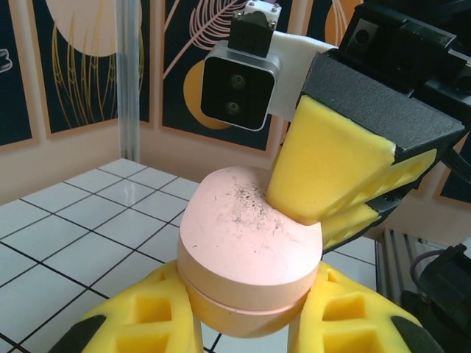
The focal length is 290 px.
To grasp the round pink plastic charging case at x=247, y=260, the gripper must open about 0.04 metres.
